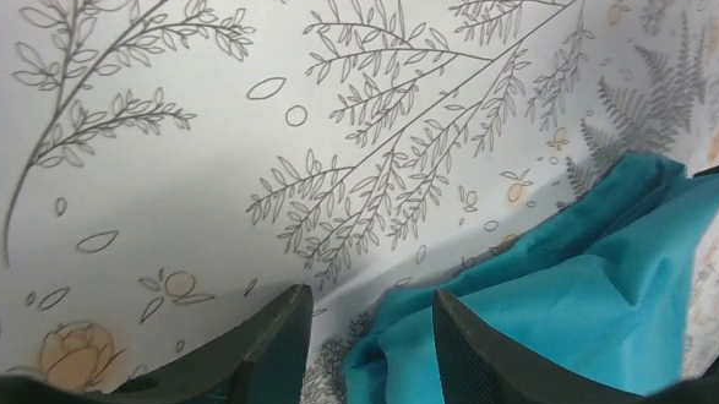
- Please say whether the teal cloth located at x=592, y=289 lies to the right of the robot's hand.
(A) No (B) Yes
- (B)
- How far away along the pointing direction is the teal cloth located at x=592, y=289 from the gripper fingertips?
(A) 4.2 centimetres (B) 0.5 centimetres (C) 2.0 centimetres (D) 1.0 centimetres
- (C)
